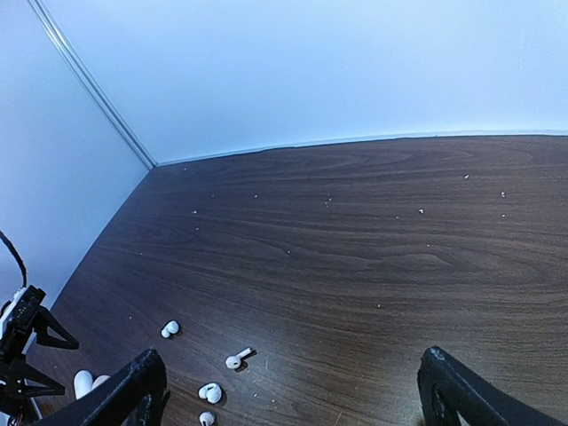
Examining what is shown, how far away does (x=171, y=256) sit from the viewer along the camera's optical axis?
19.87 inches

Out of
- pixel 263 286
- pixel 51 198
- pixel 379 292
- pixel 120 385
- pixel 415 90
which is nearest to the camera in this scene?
pixel 120 385

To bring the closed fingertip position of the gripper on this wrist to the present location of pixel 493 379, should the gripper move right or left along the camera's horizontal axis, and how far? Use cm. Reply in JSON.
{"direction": "right", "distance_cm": 17.9}

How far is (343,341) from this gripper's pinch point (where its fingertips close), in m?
0.22

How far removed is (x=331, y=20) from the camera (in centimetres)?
39.2

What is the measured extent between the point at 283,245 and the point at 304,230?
3.6cm

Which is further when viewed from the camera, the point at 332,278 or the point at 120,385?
the point at 332,278

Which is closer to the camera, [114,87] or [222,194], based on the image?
[222,194]

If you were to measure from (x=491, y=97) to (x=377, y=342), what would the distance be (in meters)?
0.39

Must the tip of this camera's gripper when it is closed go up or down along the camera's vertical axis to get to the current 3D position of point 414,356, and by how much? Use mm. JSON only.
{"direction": "down", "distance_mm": 82}

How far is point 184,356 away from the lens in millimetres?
346

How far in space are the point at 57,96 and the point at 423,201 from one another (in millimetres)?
914

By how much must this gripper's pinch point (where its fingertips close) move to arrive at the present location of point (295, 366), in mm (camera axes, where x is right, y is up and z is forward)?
(5, -107, 194)

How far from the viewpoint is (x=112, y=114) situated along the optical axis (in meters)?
0.77

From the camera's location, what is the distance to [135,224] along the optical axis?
65.3cm

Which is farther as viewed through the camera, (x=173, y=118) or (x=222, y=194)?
(x=173, y=118)

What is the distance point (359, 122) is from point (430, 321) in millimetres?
366

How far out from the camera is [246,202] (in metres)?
0.52

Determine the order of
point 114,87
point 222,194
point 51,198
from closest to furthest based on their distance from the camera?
point 222,194 → point 51,198 → point 114,87

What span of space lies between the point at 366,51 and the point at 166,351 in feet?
1.73

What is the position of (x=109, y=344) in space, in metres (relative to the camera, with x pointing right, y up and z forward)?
(-0.301, -0.225, 0.411)

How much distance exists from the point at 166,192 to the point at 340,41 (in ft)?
1.70

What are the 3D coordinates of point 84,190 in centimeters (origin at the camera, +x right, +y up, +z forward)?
(-58.2, 5.9, 72.5)

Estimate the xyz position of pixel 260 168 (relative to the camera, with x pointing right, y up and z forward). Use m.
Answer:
(-0.054, 0.083, 0.581)

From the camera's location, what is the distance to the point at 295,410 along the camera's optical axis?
25.1 centimetres

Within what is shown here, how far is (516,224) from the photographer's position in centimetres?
27.9

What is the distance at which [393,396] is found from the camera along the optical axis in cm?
22.5
